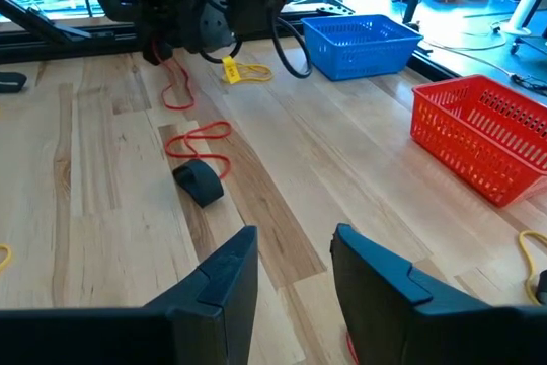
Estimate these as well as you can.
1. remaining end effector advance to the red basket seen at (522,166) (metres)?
0.161 m forward.
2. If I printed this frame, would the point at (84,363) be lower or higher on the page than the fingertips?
The point at (84,363) is lower in the frame.
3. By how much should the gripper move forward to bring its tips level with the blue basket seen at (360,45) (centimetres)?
Something like 38.3 cm.
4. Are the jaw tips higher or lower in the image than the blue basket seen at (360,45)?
In the image, the jaw tips appear lower than the blue basket seen at (360,45).
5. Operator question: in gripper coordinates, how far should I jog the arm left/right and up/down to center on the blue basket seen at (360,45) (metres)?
Move 0.111 m right and 0.076 m up.
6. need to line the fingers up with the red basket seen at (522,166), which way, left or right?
From what I can see, right.
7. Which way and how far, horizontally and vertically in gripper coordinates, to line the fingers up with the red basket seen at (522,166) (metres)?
It's 0.198 m right and 0.025 m down in the gripper's frame.
